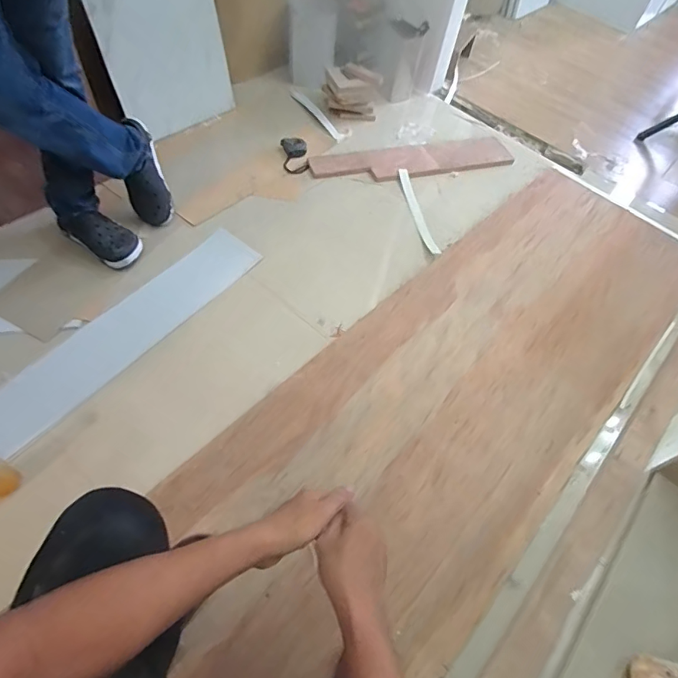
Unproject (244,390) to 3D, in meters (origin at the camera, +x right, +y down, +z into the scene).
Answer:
(-0.217, 0.119, 1.075)

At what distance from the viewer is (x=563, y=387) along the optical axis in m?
1.150

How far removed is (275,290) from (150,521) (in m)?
0.840

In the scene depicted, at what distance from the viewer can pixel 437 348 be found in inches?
46.18

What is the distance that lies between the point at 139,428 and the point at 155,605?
68.0 cm

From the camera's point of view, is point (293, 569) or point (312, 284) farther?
point (312, 284)

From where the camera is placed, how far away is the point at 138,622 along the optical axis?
37.0 cm

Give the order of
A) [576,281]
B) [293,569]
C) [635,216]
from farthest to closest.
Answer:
1. [635,216]
2. [576,281]
3. [293,569]

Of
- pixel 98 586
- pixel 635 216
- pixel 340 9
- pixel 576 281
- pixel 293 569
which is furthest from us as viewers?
pixel 340 9

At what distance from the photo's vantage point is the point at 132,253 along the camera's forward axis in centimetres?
121.2

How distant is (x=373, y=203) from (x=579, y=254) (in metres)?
0.654

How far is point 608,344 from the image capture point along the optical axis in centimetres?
121.5

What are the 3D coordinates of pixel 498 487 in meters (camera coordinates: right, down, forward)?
(0.338, 0.314, 0.987)

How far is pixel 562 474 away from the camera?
102.0 centimetres

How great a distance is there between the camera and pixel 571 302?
1300 mm

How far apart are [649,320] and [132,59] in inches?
64.96

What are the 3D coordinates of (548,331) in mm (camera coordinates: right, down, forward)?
(560, -20, 1247)

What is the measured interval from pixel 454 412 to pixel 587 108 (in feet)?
5.146

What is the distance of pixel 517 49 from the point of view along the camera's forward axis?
82.18 inches

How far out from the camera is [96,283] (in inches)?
47.25

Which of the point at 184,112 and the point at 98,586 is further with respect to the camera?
the point at 184,112

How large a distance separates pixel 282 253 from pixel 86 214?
50.6cm
